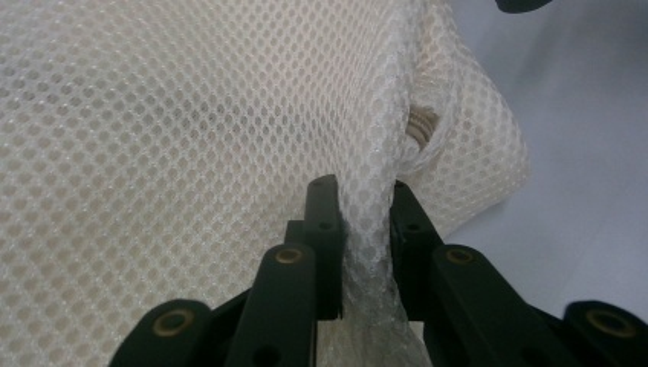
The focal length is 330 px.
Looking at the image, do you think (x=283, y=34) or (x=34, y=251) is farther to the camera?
(x=283, y=34)

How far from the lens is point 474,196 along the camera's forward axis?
0.420ft

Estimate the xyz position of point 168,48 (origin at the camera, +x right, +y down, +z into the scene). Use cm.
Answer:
(-6.5, -5.7, 13.9)

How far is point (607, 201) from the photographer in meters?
0.143

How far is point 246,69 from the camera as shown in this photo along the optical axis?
0.151 metres

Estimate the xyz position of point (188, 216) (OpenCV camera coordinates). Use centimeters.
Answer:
(-5.1, 1.2, 12.4)

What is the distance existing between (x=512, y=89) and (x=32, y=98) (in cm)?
19.6

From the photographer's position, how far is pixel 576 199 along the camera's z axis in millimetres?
142

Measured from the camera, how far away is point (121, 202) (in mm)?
116

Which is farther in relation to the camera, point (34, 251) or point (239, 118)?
point (239, 118)

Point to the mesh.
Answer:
[191, 115]

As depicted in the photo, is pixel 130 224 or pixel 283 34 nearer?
pixel 130 224

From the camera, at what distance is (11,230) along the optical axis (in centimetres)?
9.9

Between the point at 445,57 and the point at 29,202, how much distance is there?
0.473ft

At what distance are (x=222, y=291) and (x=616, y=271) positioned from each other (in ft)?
0.513

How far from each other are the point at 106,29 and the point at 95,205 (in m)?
0.072

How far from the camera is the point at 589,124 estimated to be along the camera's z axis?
154 millimetres

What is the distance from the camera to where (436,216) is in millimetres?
125

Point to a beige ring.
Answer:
(419, 126)
